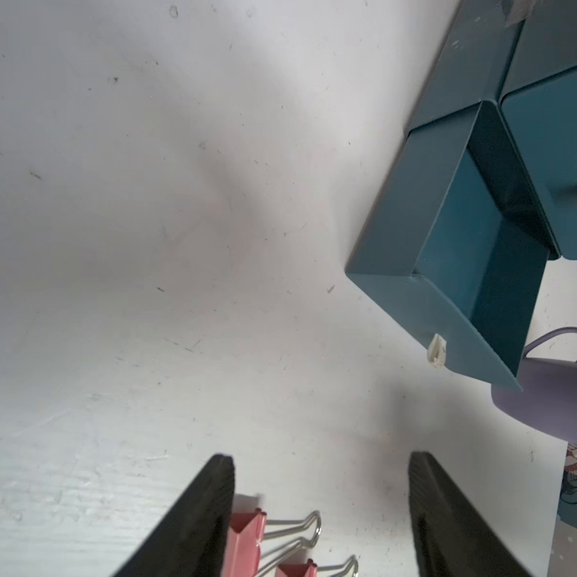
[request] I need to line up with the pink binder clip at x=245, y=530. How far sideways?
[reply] left: 1.7 inches
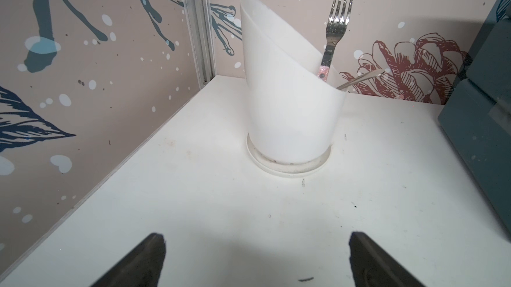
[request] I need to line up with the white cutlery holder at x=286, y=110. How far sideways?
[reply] right: 1.0 inches
